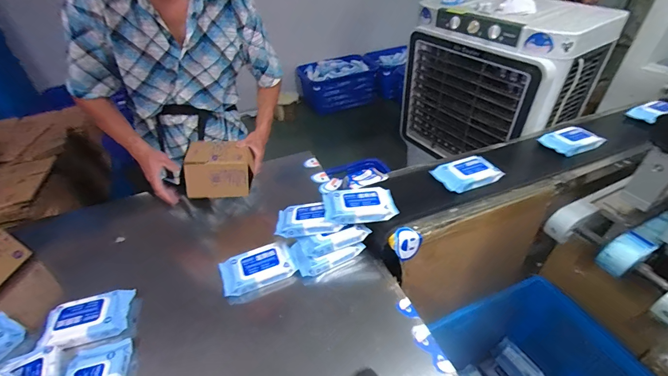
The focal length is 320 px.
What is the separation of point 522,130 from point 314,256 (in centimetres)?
89.6

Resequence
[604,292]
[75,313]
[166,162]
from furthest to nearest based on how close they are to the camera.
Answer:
1. [604,292]
2. [166,162]
3. [75,313]

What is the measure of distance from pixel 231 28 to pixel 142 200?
64.6cm

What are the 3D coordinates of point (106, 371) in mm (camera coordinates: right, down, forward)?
(-436, 352, 613)

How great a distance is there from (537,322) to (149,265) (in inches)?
56.46

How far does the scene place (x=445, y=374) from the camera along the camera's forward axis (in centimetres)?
63.2

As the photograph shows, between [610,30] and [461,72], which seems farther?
[461,72]

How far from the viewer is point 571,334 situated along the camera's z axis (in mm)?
1075

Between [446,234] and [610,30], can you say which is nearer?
[446,234]

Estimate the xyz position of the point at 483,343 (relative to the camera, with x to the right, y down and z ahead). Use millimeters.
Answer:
(570, 592, 1212)

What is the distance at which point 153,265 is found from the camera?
121.3 centimetres

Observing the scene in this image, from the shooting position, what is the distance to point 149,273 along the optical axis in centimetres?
121.5

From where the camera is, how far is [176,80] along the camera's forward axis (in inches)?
33.83

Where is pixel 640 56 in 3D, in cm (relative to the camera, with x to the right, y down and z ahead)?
(142.4, -61.0, 148.3)

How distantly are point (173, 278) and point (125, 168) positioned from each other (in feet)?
1.87

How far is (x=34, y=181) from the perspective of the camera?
1.00 m

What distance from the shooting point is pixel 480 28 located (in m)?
1.15

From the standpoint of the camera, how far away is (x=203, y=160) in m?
0.80

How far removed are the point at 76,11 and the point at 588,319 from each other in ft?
5.30

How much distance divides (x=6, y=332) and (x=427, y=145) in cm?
158.8

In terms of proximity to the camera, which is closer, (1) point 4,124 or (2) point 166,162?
(2) point 166,162

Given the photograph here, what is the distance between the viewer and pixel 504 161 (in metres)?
1.16

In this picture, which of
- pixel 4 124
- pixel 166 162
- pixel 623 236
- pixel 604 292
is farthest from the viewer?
pixel 4 124
